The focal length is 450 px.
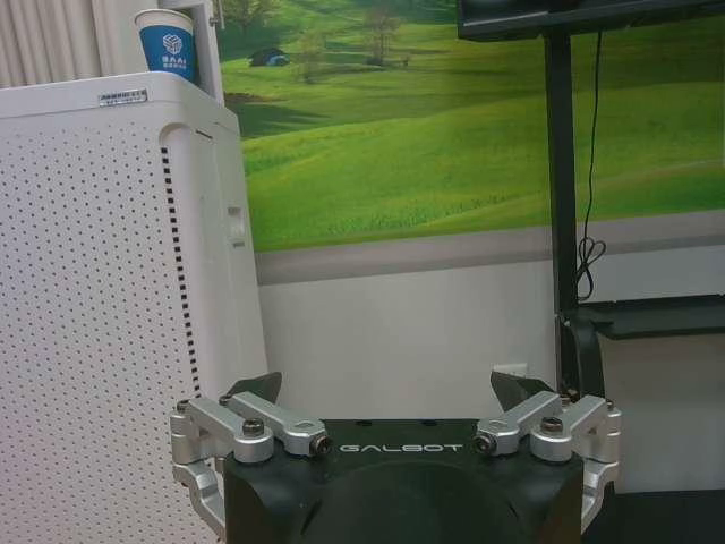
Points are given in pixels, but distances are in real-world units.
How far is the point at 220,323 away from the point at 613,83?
98.8 centimetres

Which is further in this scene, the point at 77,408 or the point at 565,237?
the point at 565,237

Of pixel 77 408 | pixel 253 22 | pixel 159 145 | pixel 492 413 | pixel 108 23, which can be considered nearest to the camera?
pixel 159 145

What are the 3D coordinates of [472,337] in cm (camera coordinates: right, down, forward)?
(26.8, 14.2, 110.5)

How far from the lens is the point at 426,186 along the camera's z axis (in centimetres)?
105.8

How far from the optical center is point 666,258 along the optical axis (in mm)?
1051

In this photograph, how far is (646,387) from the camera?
1.099 meters

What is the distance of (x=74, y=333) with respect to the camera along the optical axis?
649 mm

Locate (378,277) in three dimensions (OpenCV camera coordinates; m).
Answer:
(0.035, -0.006, 1.097)

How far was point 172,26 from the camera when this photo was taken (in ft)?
2.196

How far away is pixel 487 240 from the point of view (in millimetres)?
1068

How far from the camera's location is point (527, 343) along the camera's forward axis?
1099mm

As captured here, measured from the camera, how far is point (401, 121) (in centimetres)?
104.0

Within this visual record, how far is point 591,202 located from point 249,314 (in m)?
0.815

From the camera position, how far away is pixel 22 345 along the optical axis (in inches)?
25.85

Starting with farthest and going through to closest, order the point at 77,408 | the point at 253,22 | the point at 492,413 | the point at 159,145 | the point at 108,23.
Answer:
1. the point at 492,413
2. the point at 253,22
3. the point at 108,23
4. the point at 77,408
5. the point at 159,145

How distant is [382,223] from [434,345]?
0.327 m

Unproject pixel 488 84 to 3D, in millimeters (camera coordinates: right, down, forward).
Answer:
(284, -448, 1016)

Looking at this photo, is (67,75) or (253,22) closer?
(67,75)

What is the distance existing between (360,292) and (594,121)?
672 mm

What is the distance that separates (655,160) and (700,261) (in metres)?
0.265

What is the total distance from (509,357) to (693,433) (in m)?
0.503
